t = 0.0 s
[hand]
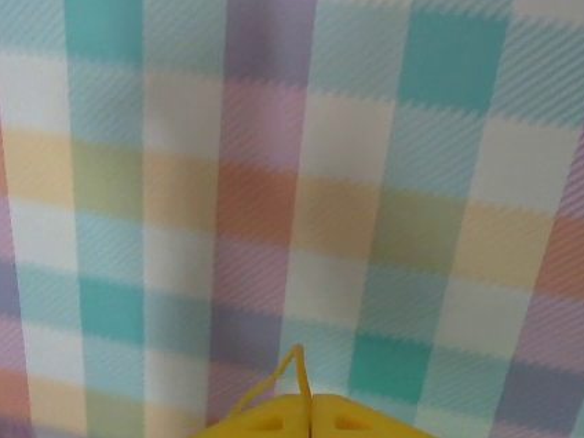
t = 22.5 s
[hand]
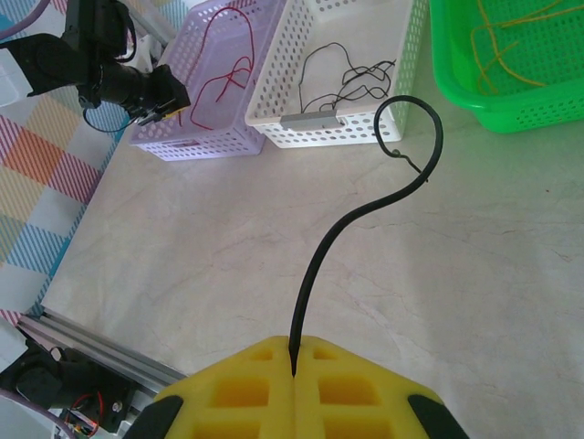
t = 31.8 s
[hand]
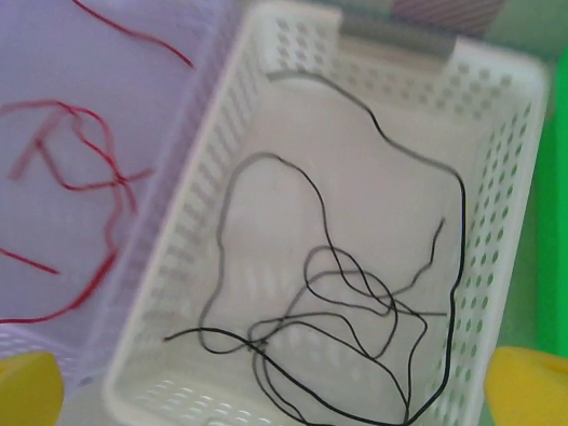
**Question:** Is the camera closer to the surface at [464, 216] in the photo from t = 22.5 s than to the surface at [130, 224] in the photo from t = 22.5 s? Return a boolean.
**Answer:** True

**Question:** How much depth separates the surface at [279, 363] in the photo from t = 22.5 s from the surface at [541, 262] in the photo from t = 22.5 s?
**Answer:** The surface at [541, 262] in the photo from t = 22.5 s is farther from the camera than the surface at [279, 363] in the photo from t = 22.5 s by 25.5 cm.

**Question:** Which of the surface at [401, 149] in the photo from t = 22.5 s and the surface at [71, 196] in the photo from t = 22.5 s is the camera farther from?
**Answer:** Looking at the surface at [401, 149] in the photo from t = 22.5 s and the surface at [71, 196] in the photo from t = 22.5 s, the one further back is the surface at [71, 196] in the photo from t = 22.5 s.

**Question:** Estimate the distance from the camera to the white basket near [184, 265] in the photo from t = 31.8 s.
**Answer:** The camera is separated from the white basket near [184, 265] in the photo from t = 31.8 s by 31.4 cm.

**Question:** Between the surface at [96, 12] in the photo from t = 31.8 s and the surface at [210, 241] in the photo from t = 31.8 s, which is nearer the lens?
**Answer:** Of the surface at [96, 12] in the photo from t = 31.8 s and the surface at [210, 241] in the photo from t = 31.8 s, the one nearer the lens is the surface at [210, 241] in the photo from t = 31.8 s.

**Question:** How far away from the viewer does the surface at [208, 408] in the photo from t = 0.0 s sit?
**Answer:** The photo places the surface at [208, 408] in the photo from t = 0.0 s at a depth of 70.8 cm.

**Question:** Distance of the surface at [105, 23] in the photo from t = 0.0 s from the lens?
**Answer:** The range from the camera to the surface at [105, 23] in the photo from t = 0.0 s is 55.7 cm.

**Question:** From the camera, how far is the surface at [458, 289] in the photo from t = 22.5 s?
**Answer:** The range from the camera to the surface at [458, 289] in the photo from t = 22.5 s is 35.6 cm.

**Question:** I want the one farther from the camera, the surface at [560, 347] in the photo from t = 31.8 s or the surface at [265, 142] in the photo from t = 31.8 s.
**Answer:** Ranking the surface at [560, 347] in the photo from t = 31.8 s and the surface at [265, 142] in the photo from t = 31.8 s by depth, the farther comes out as the surface at [265, 142] in the photo from t = 31.8 s.

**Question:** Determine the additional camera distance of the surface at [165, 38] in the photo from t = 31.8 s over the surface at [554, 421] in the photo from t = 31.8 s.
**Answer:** Along the optical axis, the surface at [165, 38] in the photo from t = 31.8 s lies beyond the surface at [554, 421] in the photo from t = 31.8 s by 31.5 cm.

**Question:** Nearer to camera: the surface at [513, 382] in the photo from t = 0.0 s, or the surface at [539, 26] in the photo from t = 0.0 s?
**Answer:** Between the surface at [513, 382] in the photo from t = 0.0 s and the surface at [539, 26] in the photo from t = 0.0 s, the one that comes first in depth is the surface at [539, 26] in the photo from t = 0.0 s.

